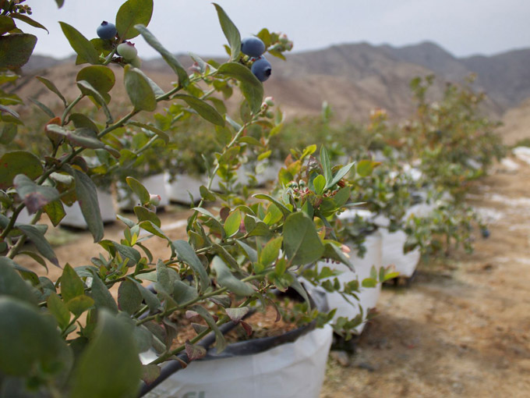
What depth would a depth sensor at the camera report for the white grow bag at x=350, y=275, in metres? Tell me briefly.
It's about 1.89 m away.

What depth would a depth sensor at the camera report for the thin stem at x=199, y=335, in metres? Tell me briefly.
It's about 0.96 m away.

